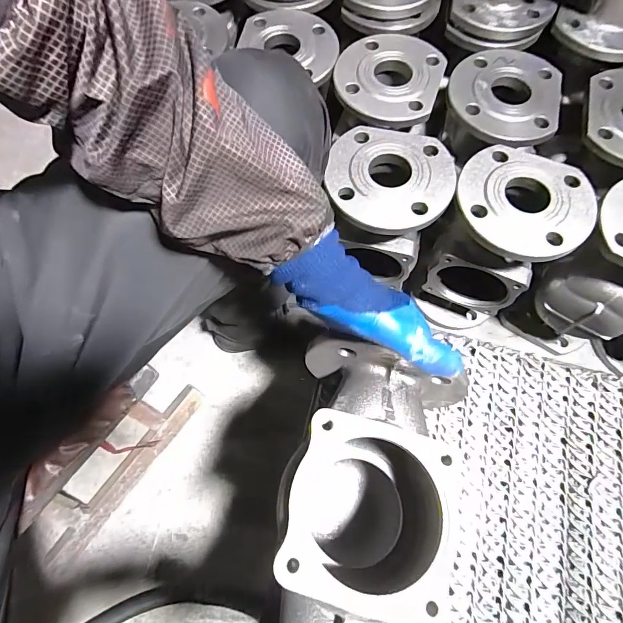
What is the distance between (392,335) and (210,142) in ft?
0.58

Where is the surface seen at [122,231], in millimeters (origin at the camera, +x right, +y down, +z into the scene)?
(-143, -60, 291)

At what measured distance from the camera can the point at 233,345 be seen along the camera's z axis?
2.101 feet

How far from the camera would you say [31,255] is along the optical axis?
289mm

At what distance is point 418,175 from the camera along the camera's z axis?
1.513 ft

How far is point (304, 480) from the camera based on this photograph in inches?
11.37

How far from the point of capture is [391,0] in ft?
1.79

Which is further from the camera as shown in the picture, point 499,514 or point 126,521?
point 126,521

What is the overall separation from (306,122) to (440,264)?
0.31 meters

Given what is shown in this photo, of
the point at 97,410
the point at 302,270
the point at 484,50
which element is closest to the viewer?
the point at 302,270

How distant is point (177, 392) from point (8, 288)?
40.6 cm

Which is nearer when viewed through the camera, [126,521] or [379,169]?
[379,169]

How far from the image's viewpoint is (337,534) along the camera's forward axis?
1.251 feet

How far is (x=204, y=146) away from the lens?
0.727ft

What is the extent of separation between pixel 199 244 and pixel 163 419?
0.43 meters

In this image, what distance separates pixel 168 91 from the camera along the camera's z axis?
20.7 centimetres

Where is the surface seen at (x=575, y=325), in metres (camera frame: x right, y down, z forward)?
(0.367, 0.019, 0.535)

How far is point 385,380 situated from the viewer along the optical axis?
0.35 m

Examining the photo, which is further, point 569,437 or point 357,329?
point 569,437

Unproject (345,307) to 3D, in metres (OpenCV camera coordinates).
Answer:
(0.025, -0.003, 0.282)

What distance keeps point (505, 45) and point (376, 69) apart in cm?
17.9

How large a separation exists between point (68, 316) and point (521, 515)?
47.4 cm

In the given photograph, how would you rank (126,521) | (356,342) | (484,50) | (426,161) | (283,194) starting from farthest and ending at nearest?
(126,521), (484,50), (426,161), (356,342), (283,194)
